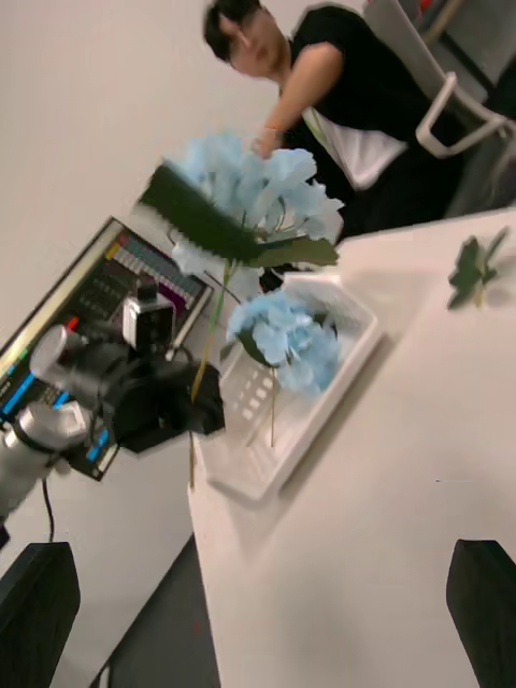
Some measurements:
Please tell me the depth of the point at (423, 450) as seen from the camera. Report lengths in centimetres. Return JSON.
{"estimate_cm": 46.0}
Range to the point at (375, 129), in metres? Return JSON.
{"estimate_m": 1.273}
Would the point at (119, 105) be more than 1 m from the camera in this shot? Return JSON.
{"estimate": true}
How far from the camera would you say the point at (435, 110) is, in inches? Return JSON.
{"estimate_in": 47.9}
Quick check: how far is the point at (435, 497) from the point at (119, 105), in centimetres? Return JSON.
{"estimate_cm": 240.5}
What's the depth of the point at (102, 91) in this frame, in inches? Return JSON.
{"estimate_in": 84.1}
